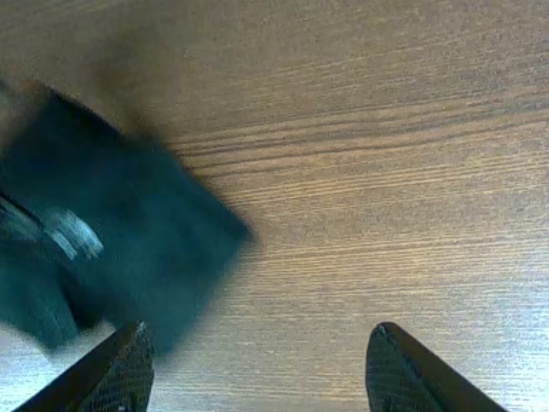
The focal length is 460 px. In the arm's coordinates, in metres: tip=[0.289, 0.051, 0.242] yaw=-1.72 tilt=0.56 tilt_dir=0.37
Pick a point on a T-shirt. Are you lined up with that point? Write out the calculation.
T-shirt: pixel (114, 228)
Spot straight below the gripper: (364, 240)
Gap right in the image ≈ -0.189 m
Gap up in the image ≈ 0.006 m
Image right, in the arm's axes = (cos(yaw), sin(yaw)) = (cos(-1.72), sin(-1.72)) = (-0.149, -0.989)
Image up, in the arm's axes = (-sin(yaw), cos(yaw)) = (0.989, -0.149)
Move = gap right × image right + gap up × image up = -0.189 × (-0.149, -0.989) + 0.006 × (0.989, -0.149) = (0.034, 0.186) m
Goal = tip + move = (0.289, 0.051) + (0.034, 0.186) = (0.323, 0.237) m
Length of the move = √(0.034² + 0.186²) = 0.189 m
Lined up (within 0.02 m)? 0.189 ≥ 0.02, so no
